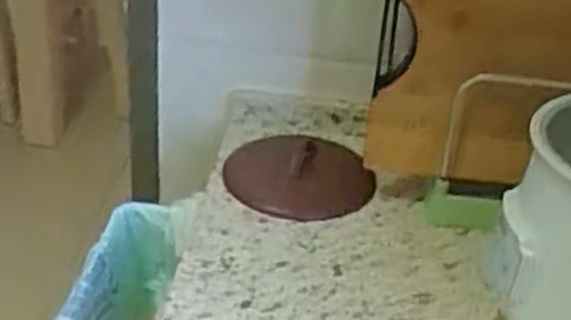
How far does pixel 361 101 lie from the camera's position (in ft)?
3.526

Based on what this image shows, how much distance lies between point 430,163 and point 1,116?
188.4 cm

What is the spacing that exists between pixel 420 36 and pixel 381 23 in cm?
4.8

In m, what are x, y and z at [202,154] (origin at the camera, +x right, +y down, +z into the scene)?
(-0.114, -0.007, 1.202)

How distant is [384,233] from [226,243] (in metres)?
0.168

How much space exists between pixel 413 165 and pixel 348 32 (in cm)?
17.1

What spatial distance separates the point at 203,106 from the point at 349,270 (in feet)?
1.231

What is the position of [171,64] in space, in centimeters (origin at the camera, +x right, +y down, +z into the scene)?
(-14.5, -12.2, 112.4)

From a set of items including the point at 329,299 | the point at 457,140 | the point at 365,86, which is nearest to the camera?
the point at 329,299

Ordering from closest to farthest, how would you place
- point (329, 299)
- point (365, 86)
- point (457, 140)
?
point (329, 299) → point (457, 140) → point (365, 86)

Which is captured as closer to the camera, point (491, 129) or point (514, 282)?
point (514, 282)

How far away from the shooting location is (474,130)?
0.896m

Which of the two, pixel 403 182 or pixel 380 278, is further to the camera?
pixel 403 182

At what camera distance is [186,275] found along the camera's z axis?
2.752 feet

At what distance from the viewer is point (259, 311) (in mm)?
795

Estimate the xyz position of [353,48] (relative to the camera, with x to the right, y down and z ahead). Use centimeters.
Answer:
(7.9, -12.8, 100.9)

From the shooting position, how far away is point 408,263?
0.870 metres

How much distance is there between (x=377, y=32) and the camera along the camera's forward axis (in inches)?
38.55

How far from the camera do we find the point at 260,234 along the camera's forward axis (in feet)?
2.940

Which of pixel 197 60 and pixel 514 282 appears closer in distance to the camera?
pixel 514 282

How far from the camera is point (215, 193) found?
981 millimetres

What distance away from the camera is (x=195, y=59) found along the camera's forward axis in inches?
43.66

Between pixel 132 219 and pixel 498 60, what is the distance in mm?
446
